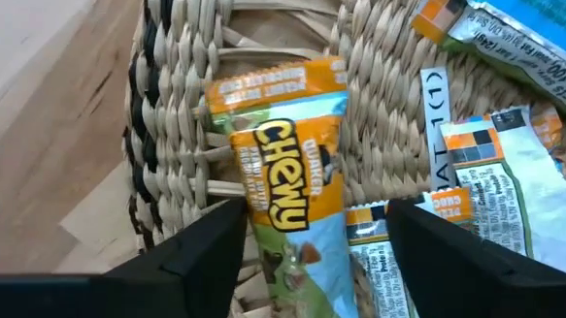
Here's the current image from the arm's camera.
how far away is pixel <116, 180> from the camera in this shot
roughly 0.114 meters
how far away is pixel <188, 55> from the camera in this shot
roughly 0.105 meters
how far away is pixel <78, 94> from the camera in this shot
roughly 0.108 meters
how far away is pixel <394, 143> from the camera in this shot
roughly 0.115 meters
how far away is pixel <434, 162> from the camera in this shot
roughly 0.115 meters
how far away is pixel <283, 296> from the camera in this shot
roughly 0.096 meters
